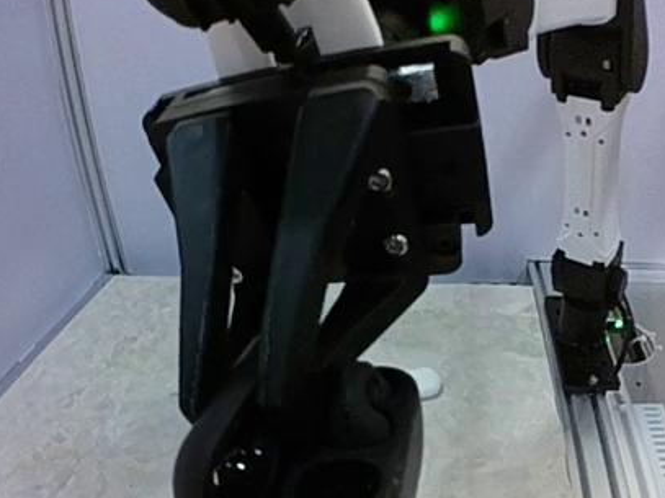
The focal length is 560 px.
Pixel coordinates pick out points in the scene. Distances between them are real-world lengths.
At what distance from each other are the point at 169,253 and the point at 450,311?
1.694ft

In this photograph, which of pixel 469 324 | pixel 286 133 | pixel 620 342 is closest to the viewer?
pixel 286 133

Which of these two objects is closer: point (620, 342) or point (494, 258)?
point (620, 342)

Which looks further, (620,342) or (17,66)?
(17,66)

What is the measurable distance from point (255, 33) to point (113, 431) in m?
0.568

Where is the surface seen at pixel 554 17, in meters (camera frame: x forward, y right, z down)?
(0.327, 0.146, -0.154)

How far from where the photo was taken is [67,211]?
34.34 inches

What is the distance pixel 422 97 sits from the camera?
5.73 inches

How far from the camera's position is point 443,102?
0.145m

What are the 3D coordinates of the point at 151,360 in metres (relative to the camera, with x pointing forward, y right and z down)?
(0.705, -0.242, 0.147)

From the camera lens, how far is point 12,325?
28.83 inches

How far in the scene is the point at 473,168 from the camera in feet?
0.496

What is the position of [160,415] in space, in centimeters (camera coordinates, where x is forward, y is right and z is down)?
(60.7, -20.0, 19.3)

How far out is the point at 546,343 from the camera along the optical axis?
0.670 meters

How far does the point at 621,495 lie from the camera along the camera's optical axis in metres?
0.444

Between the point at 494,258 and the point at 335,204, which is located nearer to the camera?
the point at 335,204

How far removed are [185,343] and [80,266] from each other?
0.895m

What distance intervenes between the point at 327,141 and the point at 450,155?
0.140 feet

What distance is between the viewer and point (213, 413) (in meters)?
0.096

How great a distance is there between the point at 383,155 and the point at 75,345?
744 millimetres

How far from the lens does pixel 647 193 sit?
0.762 meters

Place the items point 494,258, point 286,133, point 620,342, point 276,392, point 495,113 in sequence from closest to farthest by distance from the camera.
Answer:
point 276,392 → point 286,133 → point 620,342 → point 495,113 → point 494,258

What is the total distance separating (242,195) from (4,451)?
604 mm
